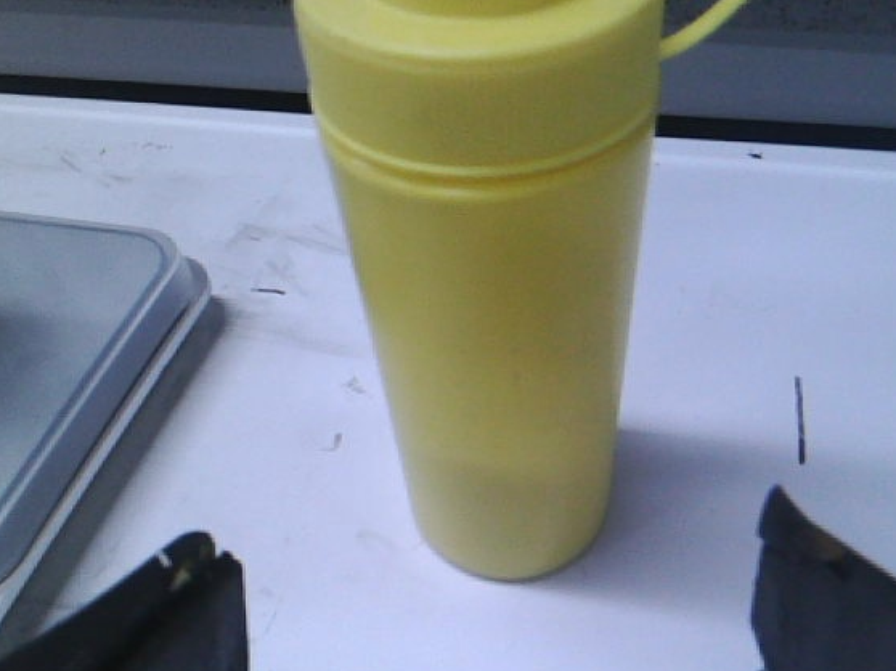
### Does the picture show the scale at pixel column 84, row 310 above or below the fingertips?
above

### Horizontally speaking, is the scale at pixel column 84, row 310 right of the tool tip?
nope

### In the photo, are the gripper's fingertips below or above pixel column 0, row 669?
above

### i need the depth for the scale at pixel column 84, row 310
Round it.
11 in

